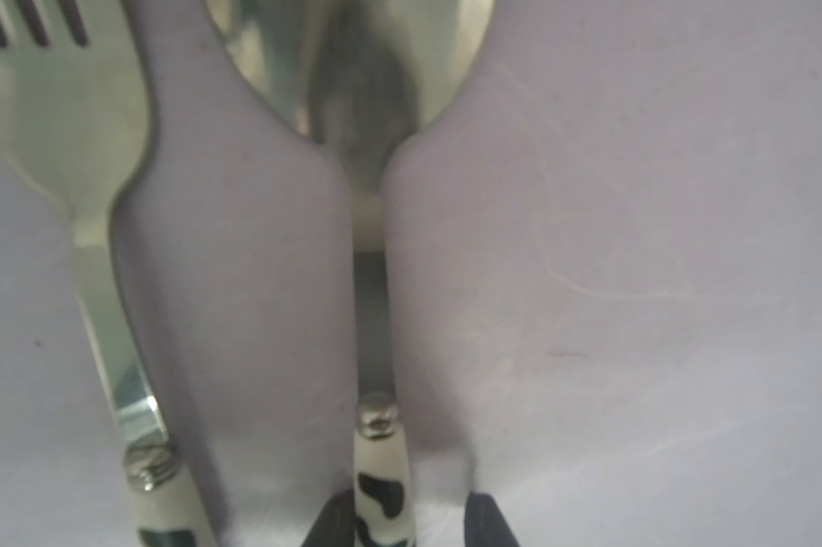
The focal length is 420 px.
| alignment offset from the tool axis to the fork @ column 62, row 105 | left 4.5 centimetres, up 8.3 centimetres |
| the lavender tray @ column 716, row 234 forward offset from fingertips along the gripper's pointing direction | 0.9 centimetres |
| finger alignment to the lavender tray @ column 716, row 234 | right 5.6 centimetres, up 6.1 centimetres |
| three-part end effector move to the spoon @ column 362, row 41 | left 0.6 centimetres, up 9.0 centimetres, back 0.0 centimetres |
